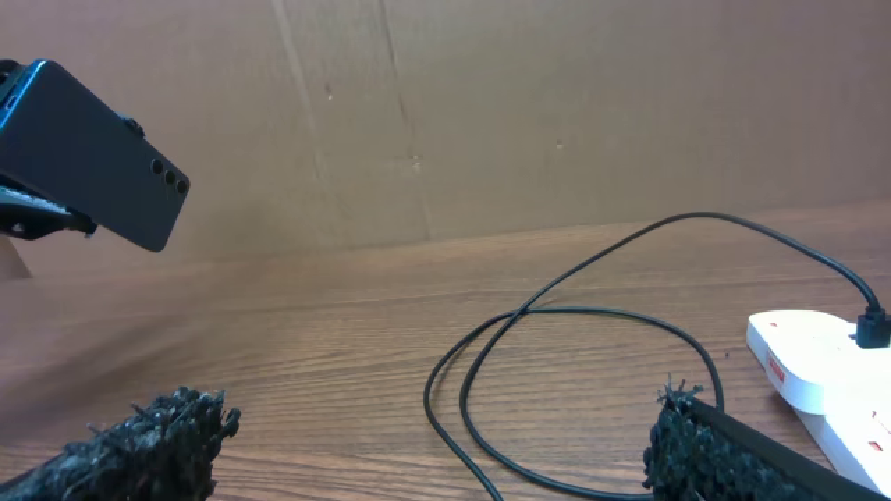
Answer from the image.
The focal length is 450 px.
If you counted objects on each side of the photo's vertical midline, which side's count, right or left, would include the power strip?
Right.
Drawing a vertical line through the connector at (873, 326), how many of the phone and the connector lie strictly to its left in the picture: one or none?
One.
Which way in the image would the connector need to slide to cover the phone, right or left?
Left.
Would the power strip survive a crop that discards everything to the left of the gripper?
Yes.
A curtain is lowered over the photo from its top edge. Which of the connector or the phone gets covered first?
The phone.
